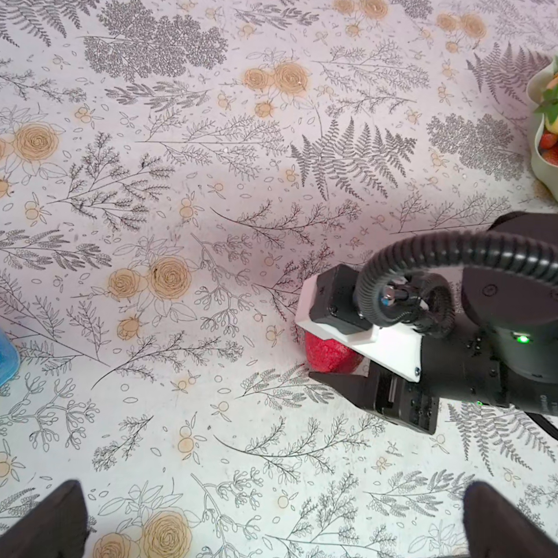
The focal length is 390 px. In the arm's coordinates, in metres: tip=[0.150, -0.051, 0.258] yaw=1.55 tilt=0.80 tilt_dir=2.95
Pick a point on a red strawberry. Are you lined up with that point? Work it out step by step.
Red strawberry: pixel (329, 356)
Where the gripper would land, going straight down: (220, 442)
Error right in the picture: about 0.073 m
Error up in the picture: about 0.058 m
Picture right, in the arm's axes = (cos(yaw), sin(yaw)) = (cos(1.55), sin(1.55)) = (0.021, 1.000)
Picture up, in the arm's axes = (-sin(yaw), cos(yaw)) = (-1.000, 0.021)
Move = error right * picture right + error up * picture up = 0.073 * (0.021, 1.000) + 0.058 * (-1.000, 0.021) = (-0.056, 0.074) m
Goal = tip + move = (0.150, -0.051) + (-0.056, 0.074) = (0.094, 0.023) m
Distance to move = sqrt((-0.056)^2 + 0.074^2) = 0.093 m
Lined up (within 0.02 m)? 0.093 >= 0.02, so no
